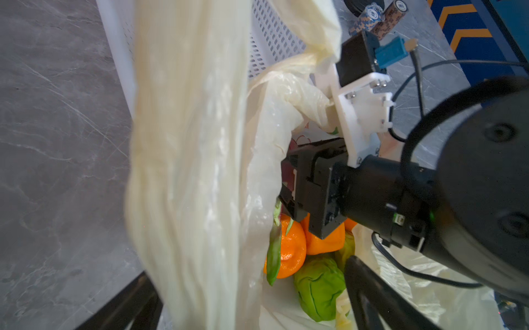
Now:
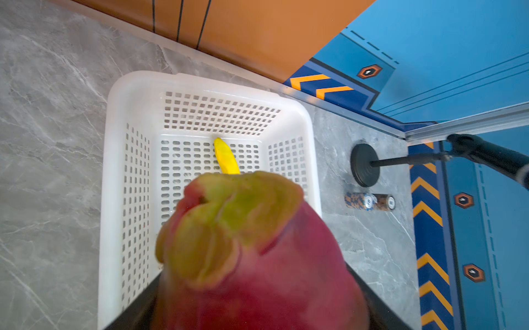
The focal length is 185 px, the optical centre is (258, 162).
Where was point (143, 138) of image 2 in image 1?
out of view
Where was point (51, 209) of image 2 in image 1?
[77, 59]
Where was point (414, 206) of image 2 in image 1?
[450, 41]
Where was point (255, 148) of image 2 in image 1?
out of view
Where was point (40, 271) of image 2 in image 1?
[82, 100]
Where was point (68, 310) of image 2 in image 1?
[111, 125]
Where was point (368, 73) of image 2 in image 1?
out of view
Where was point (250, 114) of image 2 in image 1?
out of view
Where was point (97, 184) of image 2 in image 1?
[105, 40]
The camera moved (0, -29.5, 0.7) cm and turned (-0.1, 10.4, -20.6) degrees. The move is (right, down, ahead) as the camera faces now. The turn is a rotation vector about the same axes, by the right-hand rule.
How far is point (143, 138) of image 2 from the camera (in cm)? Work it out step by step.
Match in image 1: out of view, so can't triangulate
Depth by eye ≈ 23.8 cm
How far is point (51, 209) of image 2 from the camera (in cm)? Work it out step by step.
Match in image 1: (77, 59)
Lens distortion: small, but non-square pixels can throw off triangulation
Depth by eye ≈ 22.4 cm
